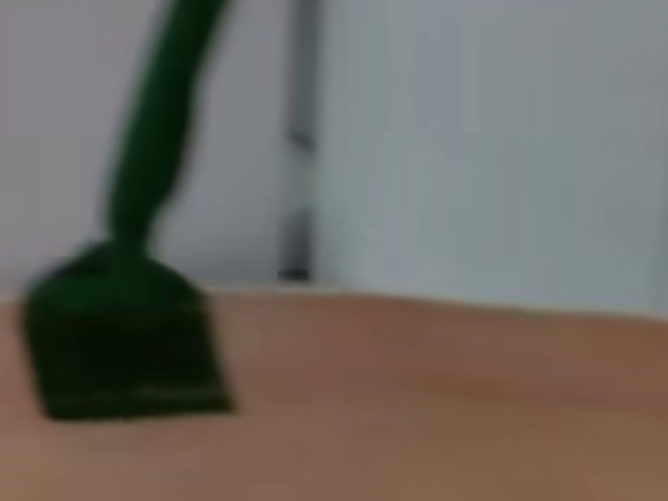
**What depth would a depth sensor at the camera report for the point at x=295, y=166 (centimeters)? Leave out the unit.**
91.7

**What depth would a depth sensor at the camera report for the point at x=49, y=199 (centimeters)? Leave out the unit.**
82.4

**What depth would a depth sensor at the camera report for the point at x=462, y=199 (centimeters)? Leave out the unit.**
71.1

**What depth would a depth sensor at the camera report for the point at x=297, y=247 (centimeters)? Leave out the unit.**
94.4

